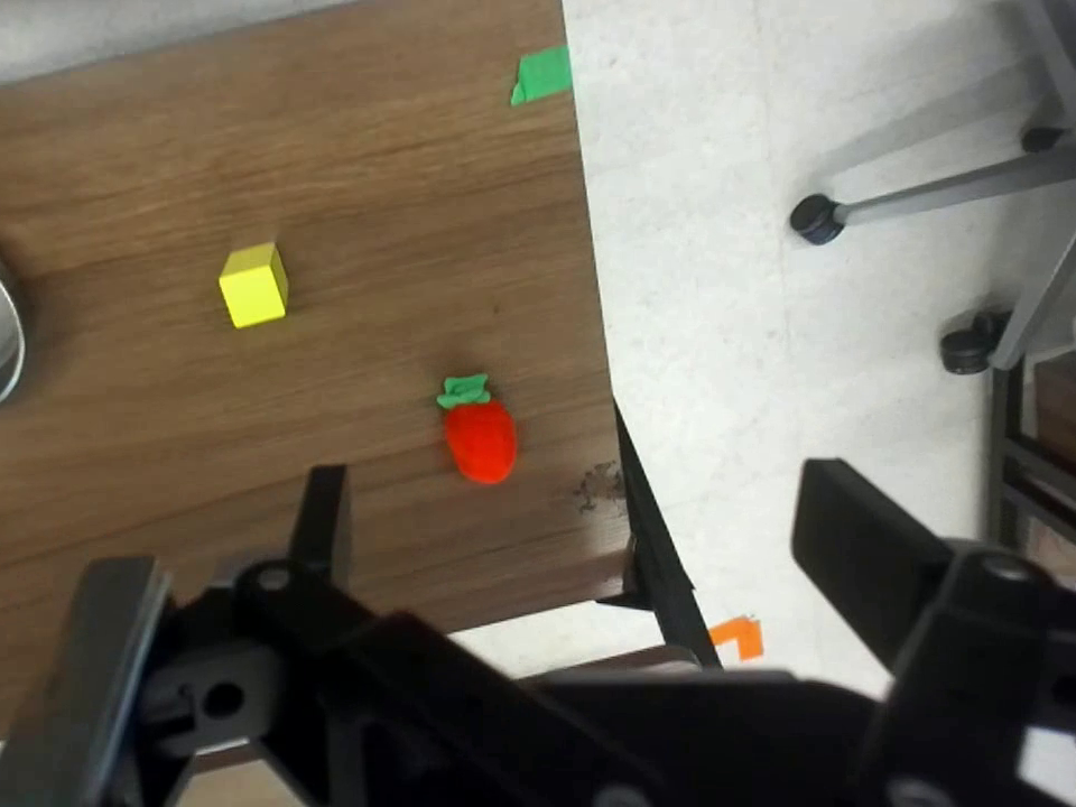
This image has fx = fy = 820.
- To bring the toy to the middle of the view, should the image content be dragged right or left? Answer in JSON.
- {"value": "right"}
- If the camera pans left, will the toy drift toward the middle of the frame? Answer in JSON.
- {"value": "yes"}
